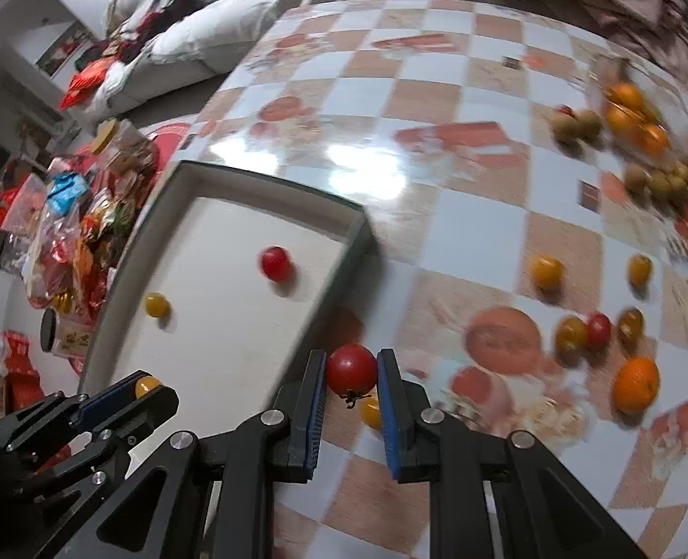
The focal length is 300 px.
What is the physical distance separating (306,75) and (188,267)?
250 millimetres

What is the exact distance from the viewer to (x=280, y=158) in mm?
256

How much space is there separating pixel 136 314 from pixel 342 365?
0.253m

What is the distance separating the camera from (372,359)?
109mm

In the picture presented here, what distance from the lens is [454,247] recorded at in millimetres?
188

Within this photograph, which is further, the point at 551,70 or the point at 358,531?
the point at 551,70

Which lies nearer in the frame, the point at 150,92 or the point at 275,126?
the point at 275,126

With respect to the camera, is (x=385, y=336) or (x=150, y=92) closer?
(x=385, y=336)

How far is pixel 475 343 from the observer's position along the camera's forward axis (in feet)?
0.551

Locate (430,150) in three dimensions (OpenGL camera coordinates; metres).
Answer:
(0.067, 0.102, -0.215)

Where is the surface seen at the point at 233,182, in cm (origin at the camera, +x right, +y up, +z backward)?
(-10.0, 8.7, -25.0)

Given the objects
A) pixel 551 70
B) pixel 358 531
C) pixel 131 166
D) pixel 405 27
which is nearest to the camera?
pixel 358 531

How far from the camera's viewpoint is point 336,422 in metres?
0.177

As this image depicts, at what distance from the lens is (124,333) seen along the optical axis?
250 mm

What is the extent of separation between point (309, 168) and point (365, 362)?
0.615 ft

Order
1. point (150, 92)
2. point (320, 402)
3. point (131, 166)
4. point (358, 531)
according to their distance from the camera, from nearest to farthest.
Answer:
point (320, 402), point (358, 531), point (131, 166), point (150, 92)

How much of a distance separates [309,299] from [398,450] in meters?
0.146

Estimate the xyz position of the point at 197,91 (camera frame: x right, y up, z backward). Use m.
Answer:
(-0.865, 1.108, -1.369)

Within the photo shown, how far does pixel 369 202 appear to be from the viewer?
0.709 feet

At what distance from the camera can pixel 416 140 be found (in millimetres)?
221

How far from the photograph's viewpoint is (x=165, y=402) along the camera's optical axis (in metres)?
0.132

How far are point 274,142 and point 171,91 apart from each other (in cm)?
199.5

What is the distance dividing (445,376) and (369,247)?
3.89 inches
